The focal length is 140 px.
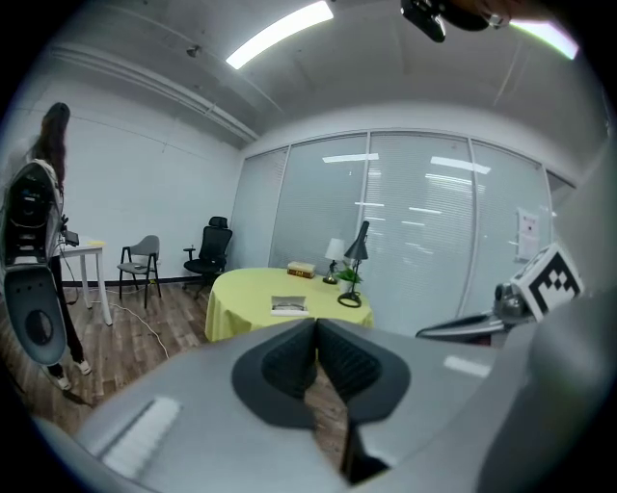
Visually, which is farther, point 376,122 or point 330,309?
point 376,122

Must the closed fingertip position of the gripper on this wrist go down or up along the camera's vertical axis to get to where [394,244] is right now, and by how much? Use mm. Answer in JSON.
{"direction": "up", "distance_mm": 64}

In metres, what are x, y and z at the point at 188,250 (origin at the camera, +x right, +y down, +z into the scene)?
(-1.817, 0.083, 1.795)

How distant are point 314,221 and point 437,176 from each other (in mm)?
1323

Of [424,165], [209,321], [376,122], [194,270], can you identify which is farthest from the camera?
[194,270]

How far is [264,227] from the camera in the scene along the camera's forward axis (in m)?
1.99

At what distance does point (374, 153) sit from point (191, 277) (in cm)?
319.2

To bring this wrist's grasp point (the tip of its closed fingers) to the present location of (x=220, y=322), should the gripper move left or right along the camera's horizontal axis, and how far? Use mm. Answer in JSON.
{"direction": "left", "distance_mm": 393}

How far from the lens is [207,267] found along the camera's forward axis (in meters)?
1.87

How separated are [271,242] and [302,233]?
1.623 ft

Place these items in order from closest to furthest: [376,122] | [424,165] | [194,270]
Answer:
[424,165] → [376,122] → [194,270]

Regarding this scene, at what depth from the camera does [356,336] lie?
70mm

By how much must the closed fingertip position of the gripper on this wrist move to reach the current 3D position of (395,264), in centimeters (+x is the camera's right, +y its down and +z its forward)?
(75.6, 11.7, 107.6)

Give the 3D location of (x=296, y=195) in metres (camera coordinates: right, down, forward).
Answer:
(-0.173, -0.617, 1.749)

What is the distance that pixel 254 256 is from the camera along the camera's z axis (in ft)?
6.75

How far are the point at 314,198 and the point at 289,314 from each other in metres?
1.34

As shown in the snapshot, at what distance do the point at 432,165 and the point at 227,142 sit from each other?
10.486ft

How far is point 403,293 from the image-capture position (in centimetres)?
113.2

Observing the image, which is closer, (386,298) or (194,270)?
(386,298)

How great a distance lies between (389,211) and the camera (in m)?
1.23

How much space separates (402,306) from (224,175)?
323.0cm

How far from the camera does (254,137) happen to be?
2.19m

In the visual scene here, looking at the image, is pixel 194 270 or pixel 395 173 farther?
pixel 194 270

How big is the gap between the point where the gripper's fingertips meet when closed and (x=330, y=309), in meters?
0.65

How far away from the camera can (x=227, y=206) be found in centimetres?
242.4

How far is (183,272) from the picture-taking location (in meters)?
1.94

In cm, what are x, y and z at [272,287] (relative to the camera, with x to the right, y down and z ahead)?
(-23.4, 26.0, 85.9)
